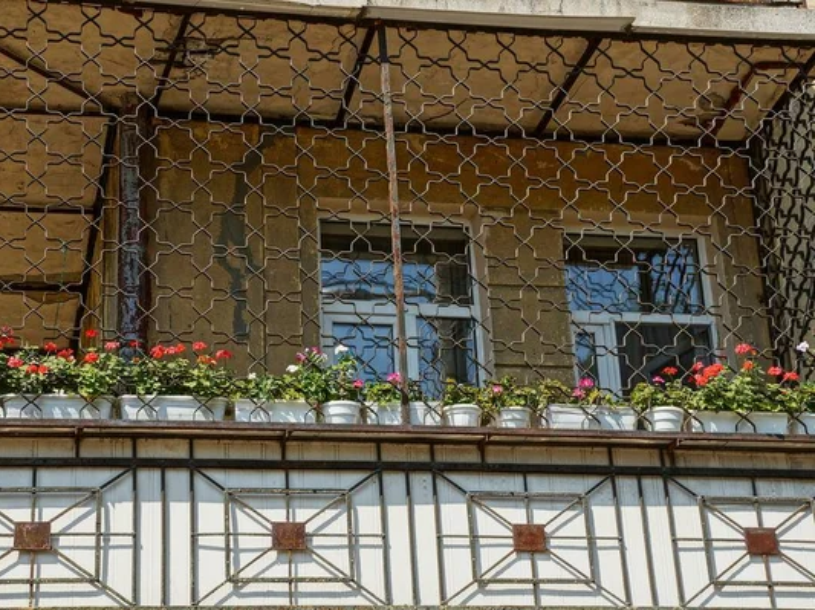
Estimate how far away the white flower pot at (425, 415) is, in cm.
835.2
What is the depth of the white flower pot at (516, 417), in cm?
844.5
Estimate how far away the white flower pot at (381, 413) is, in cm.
831.2
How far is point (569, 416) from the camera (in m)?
8.484
